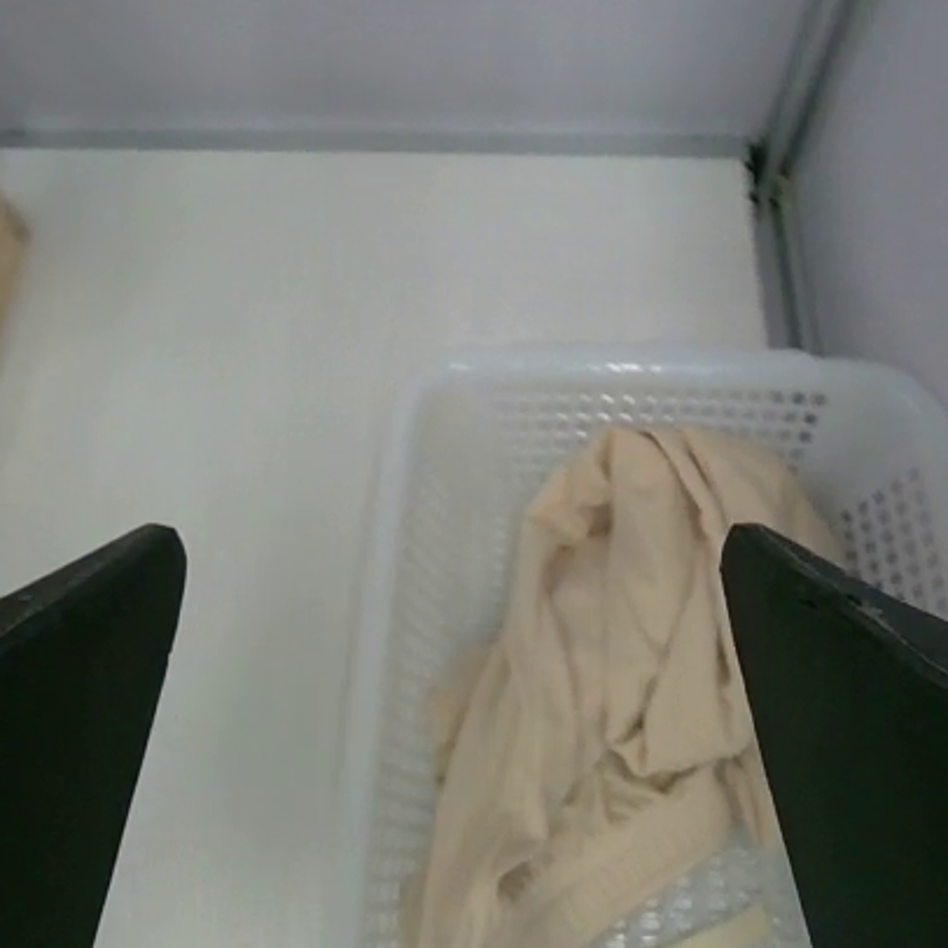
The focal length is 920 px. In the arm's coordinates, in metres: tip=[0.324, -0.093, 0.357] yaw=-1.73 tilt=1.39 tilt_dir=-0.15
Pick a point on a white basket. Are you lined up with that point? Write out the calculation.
White basket: pixel (482, 426)
Going straight down, the gripper lands at: (471, 788)
Offset right in the image ~ 0.004 m
Offset up in the image ~ 0.174 m
Image right, in the arm's axes = (cos(yaw), sin(yaw)) = (cos(-1.73), sin(-1.73)) = (-0.159, -0.987)
Image up, in the arm's axes = (-sin(yaw), cos(yaw)) = (0.987, -0.159)
Move = offset right * image right + offset up * image up = 0.004 * (-0.159, -0.987) + 0.174 * (0.987, -0.159) = (0.171, -0.032) m
New position = tip + move = (0.324, -0.093) + (0.171, -0.032) = (0.495, -0.125) m
Distance to move = sqrt(0.171**2 + (-0.032)**2) = 0.174 m
Lined up (within 0.02 m)? 0.174 >= 0.02, so no
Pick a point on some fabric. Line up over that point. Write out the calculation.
Fabric: pixel (601, 769)
Going straight down, the gripper lands at: (471, 788)
Offset right in the image ~ 0.058 m
Offset up in the image ~ 0.011 m
Image right, in the arm's axes = (cos(yaw), sin(yaw)) = (cos(-1.73), sin(-1.73)) = (-0.159, -0.987)
Image up, in the arm's axes = (-sin(yaw), cos(yaw)) = (0.987, -0.159)
Move = offset right * image right + offset up * image up = 0.058 * (-0.159, -0.987) + 0.011 * (0.987, -0.159) = (0.002, -0.059) m
New position = tip + move = (0.324, -0.093) + (0.002, -0.059) = (0.326, -0.152) m
Distance to move = sqrt(0.002**2 + (-0.059)**2) = 0.059 m
Lined up to begin with (within 0.02 m)? 0.059 >= 0.02, so no
